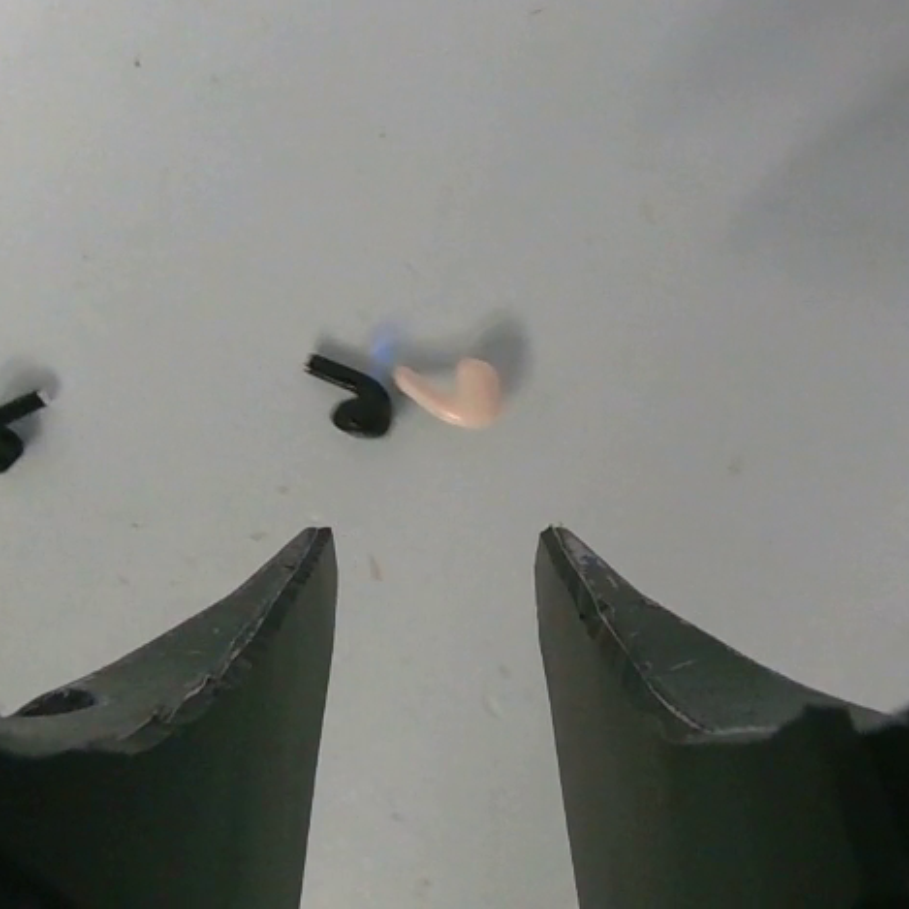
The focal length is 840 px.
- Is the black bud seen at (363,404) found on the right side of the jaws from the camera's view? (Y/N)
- N
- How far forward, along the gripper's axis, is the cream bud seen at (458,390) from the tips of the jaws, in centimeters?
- 7.7 cm
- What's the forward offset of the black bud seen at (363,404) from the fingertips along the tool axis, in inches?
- 3.0 in
